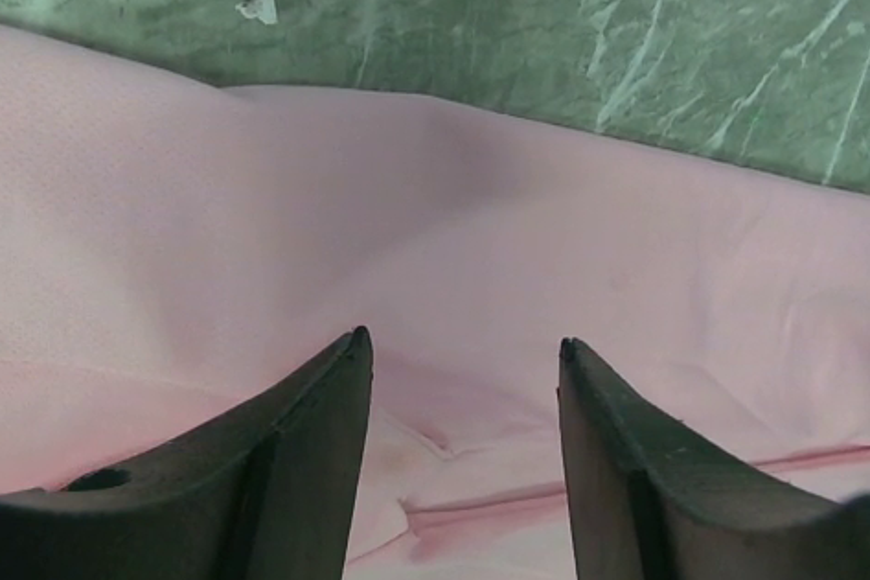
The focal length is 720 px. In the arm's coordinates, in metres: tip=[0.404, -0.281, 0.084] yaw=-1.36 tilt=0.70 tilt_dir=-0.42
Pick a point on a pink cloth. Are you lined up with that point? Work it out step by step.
Pink cloth: at (140, 242)
Going straight down, the gripper lands at: (369, 258)
Gap right in the image ≈ -0.058 m
Gap up in the image ≈ 0.012 m
Image right, in the arm's axes = (cos(yaw), sin(yaw)) = (cos(-1.36), sin(-1.36)) = (0.209, -0.978)
Image up, in the arm's axes = (-sin(yaw), cos(yaw)) = (0.978, 0.209)
Move = gap right × image right + gap up × image up = -0.058 × (0.209, -0.978) + 0.012 × (0.978, 0.209) = (0.000, 0.059) m
Goal = tip + move = (0.404, -0.281) + (0.000, 0.059) = (0.404, -0.222) m
Distance to move = √(0.000² + 0.059²) = 0.059 m
Lined up (within 0.02 m)? 0.059 ≥ 0.02, so no
